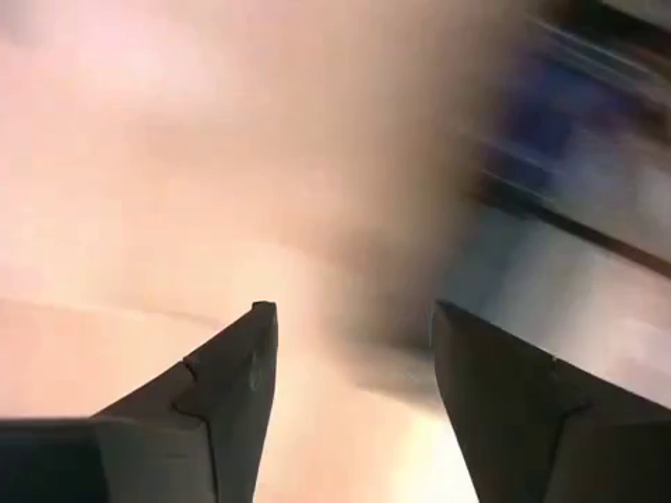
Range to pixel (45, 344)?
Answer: Estimated at 22.8 cm.
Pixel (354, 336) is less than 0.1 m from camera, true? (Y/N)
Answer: N
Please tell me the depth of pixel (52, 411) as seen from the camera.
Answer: 24.1 cm, roughly.
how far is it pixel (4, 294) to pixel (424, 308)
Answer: Around 22.9 cm, point to point.
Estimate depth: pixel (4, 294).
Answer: 21.3 cm or so.
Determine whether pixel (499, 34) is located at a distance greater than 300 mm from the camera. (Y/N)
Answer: N
